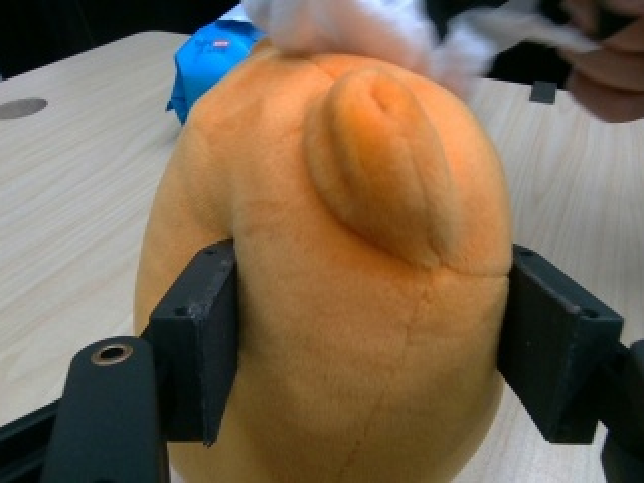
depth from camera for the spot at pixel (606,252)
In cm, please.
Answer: roughly 23.8 cm
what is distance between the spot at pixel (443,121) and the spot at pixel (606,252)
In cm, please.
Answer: roughly 21.0 cm
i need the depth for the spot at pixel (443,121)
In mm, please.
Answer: roughly 79 mm
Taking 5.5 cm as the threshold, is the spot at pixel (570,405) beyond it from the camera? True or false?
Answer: true
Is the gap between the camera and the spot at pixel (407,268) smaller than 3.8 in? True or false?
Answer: true
